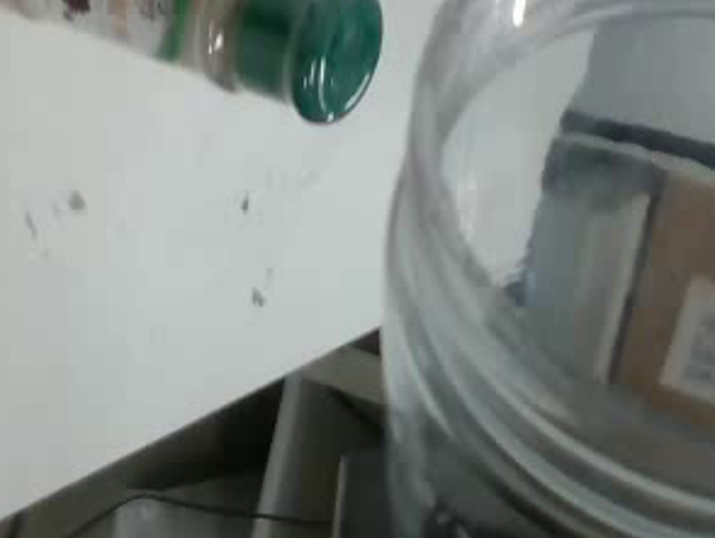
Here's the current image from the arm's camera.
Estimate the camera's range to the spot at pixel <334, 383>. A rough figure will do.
125 cm
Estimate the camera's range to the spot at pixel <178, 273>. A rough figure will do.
52 cm
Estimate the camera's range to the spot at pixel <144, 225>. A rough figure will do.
50 cm
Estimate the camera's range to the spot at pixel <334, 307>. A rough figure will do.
64 cm
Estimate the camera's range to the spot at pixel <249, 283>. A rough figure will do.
57 cm
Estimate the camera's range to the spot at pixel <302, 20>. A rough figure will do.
35 cm
